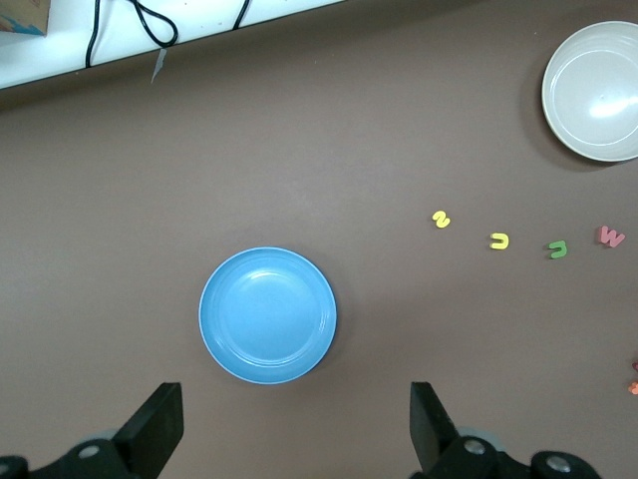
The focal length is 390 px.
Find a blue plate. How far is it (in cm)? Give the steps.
Position in the image: (266, 304)
Edges: (199, 315), (335, 315)
Size in pixels = 335 - 199 = 136 px
Physical size ≈ 19.6 cm
Distance = focal length × physical size / size in pixels = 390 × 19.6 / 136 = 56.2 cm
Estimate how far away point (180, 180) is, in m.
0.58
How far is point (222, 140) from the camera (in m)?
0.58
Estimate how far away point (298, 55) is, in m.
0.58
